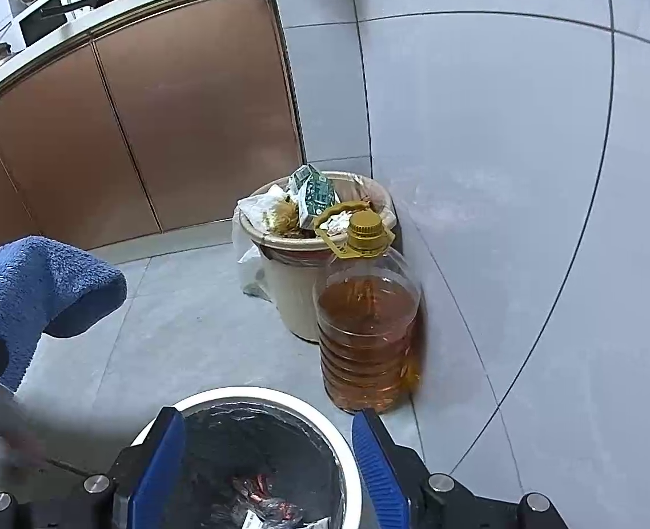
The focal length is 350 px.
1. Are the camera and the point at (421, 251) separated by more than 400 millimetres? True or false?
true
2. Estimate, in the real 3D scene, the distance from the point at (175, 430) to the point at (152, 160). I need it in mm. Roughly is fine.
942
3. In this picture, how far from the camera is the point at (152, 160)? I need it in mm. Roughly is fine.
857
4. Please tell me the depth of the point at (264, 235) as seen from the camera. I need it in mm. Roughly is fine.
567
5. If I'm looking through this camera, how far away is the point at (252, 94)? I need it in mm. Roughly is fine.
798
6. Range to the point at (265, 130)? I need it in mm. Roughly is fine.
859
